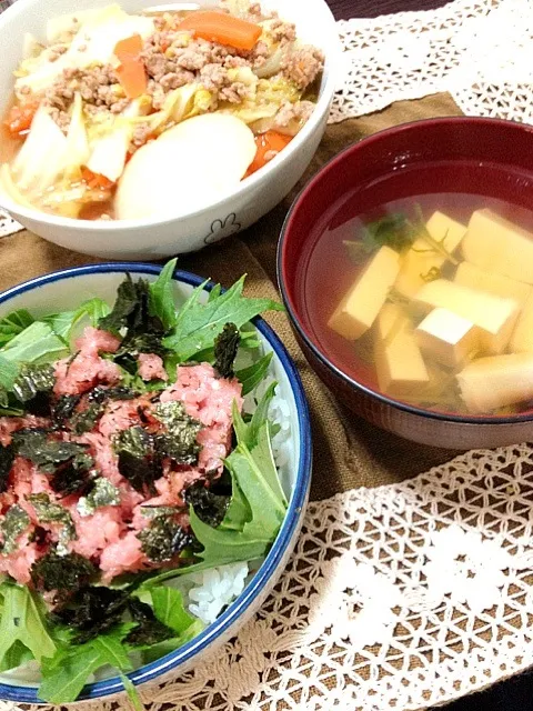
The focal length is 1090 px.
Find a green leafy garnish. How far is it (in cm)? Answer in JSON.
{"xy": [245, 502], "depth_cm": 35.9}
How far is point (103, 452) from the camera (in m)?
0.362
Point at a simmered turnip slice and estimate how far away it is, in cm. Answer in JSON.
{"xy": [185, 168], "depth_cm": 42.9}
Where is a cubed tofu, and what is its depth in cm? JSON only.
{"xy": [473, 310], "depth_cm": 39.1}
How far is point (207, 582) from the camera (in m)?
0.364
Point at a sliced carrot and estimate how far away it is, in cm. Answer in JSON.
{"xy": [222, 29], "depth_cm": 46.4}
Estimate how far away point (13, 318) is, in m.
0.404
